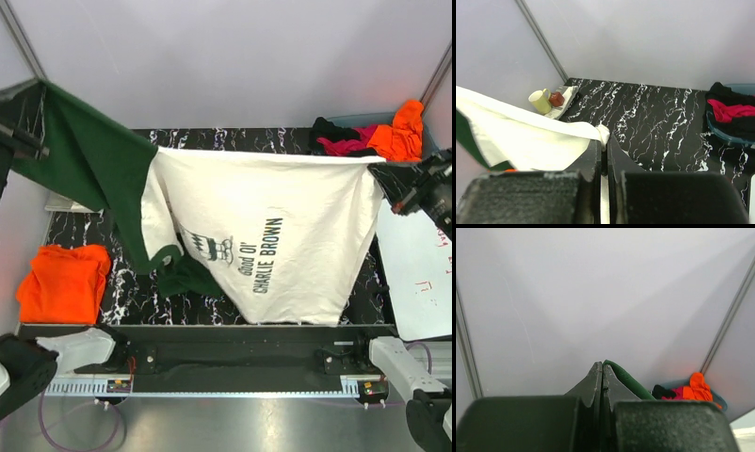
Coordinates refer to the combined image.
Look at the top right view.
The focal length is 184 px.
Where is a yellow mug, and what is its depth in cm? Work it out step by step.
Pixel: (540, 101)
Edges: (538, 91), (543, 113)
Size in pixels = sqrt((543 - 538)^2 + (113 - 91)^2) = 23 px
Real size: about 12.4 cm
Distance from the camera = focal length * real size / size in pixels = 184 * 12.4 / 23 = 99.2 cm
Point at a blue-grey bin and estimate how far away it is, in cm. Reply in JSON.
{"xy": [731, 135], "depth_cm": 54.6}
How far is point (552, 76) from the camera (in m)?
1.11
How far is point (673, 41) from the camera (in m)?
0.69
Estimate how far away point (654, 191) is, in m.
0.03
